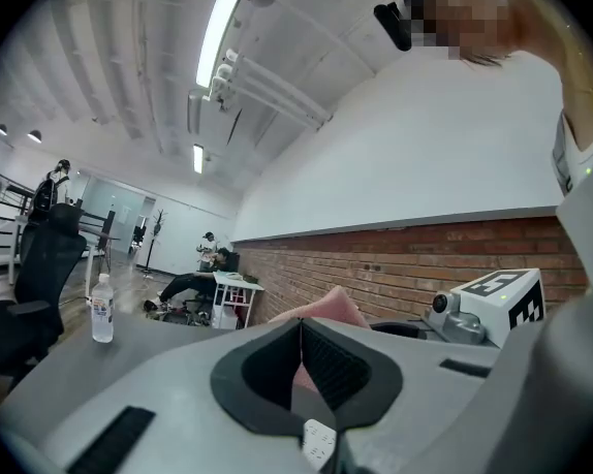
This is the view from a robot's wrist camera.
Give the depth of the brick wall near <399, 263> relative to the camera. The brick wall near <399, 263> is at a depth of 0.751 metres.
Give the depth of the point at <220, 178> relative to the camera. The point at <220, 178> is at a depth of 4.547 metres.
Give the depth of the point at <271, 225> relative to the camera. The point at <271, 225> is at a depth of 2.088 metres.
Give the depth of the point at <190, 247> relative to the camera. The point at <190, 247> is at a depth of 4.128 metres.
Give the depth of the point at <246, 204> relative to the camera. The point at <246, 204> is at a depth of 4.064 metres.
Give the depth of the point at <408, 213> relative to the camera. The point at <408, 213> is at a depth of 0.648 metres.
